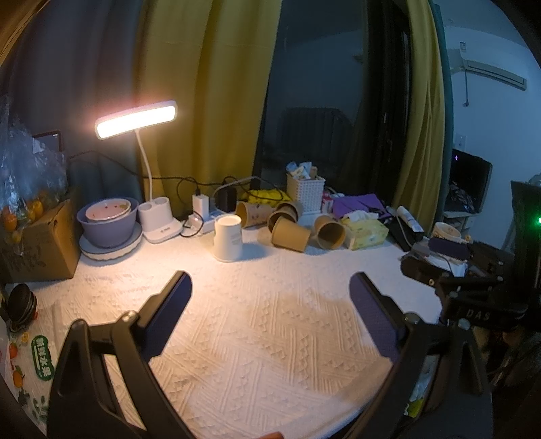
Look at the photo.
<question>Camera distance of pixel 339,310 in centimetres? Format: JSON</question>
<answer>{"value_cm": 31.3}</answer>
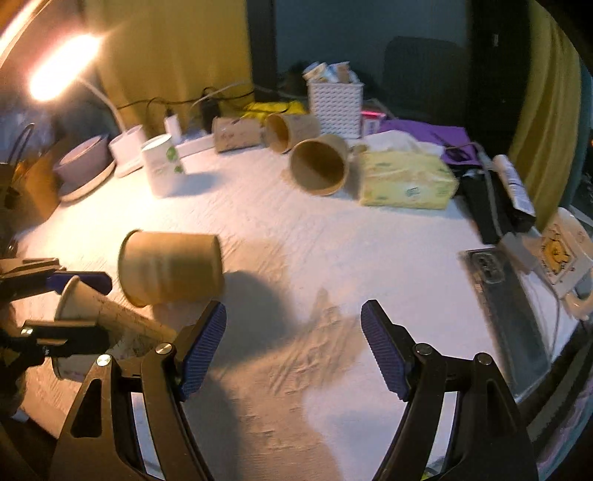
<question>Camera distance of pixel 231,244 in centimetres? Format: JSON</question>
<answer>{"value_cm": 23.3}</answer>
